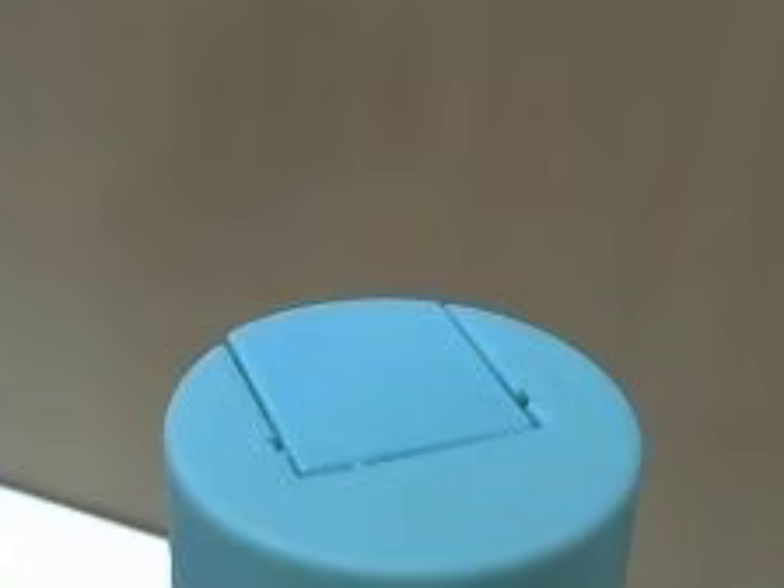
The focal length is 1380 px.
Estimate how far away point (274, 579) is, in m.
0.116
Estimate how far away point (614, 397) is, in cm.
13.5
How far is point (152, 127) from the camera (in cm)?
43.7
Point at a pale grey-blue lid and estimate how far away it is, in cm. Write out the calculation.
Pixel: (404, 477)
Opposite edges: (171, 483), (624, 552)
Apparent size = √((624 - 171)² + (552 - 483)²) = 458 px
Real size ≈ 4.1 cm
Depth = focal length · real size / apparent size = 1380 · 4.1 / 458 = 12.4 cm
